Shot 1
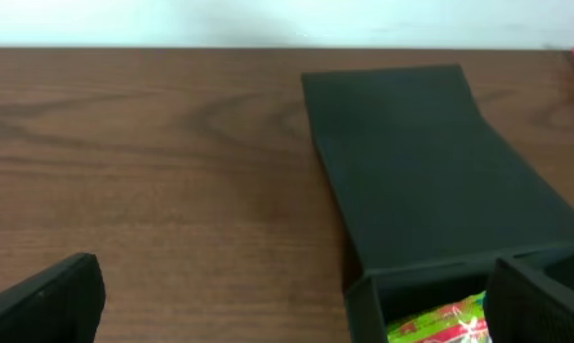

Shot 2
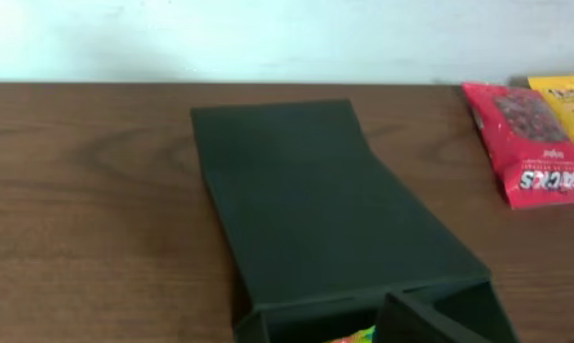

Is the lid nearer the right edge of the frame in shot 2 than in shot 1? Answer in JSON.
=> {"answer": "no"}
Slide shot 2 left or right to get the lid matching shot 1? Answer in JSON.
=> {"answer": "right"}
